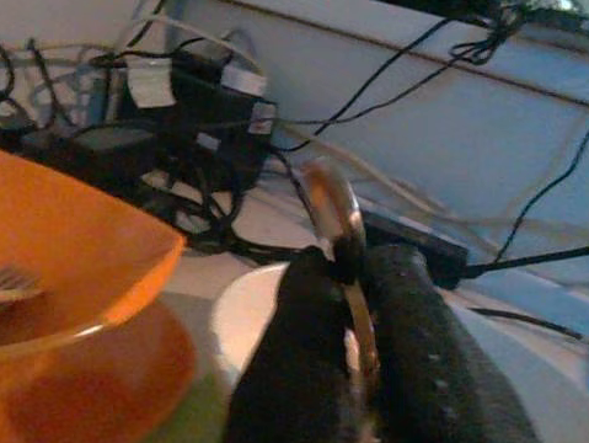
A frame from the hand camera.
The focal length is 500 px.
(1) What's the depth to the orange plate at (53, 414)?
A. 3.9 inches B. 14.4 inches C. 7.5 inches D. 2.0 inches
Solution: C
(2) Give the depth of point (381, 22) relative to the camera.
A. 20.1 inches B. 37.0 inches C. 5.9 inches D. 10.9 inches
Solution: A
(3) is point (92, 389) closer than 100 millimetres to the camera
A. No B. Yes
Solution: A
